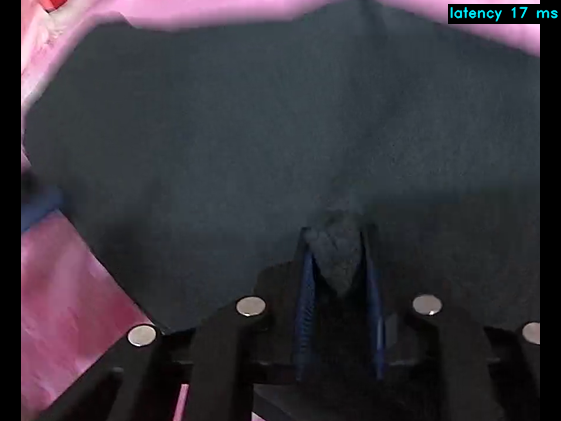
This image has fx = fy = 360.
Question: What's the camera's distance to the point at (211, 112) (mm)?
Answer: The point at (211, 112) is at a depth of 186 mm.

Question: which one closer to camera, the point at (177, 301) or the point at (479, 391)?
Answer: When the point at (177, 301) and the point at (479, 391) are compared by distance to the camera, the closer is the point at (479, 391).

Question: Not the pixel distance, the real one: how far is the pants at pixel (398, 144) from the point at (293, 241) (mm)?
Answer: Straight-line distance, the pants at pixel (398, 144) to the point at (293, 241): 57 mm.

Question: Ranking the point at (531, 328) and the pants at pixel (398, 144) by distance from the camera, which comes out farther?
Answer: Depth comparison of the point at (531, 328) and the pants at pixel (398, 144): the farther is the pants at pixel (398, 144).

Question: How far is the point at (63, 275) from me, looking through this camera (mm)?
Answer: In camera coordinates, the point at (63, 275) has a depth of 196 mm.

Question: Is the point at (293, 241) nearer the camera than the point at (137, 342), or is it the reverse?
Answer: When the point at (293, 241) and the point at (137, 342) are compared by distance to the camera, the closer is the point at (137, 342).

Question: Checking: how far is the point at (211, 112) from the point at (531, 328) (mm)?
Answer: Measured point to point, the point at (211, 112) and the point at (531, 328) are 173 mm apart.

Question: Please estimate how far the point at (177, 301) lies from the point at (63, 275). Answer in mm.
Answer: The vector from the point at (177, 301) to the point at (63, 275) has a length of 105 mm.

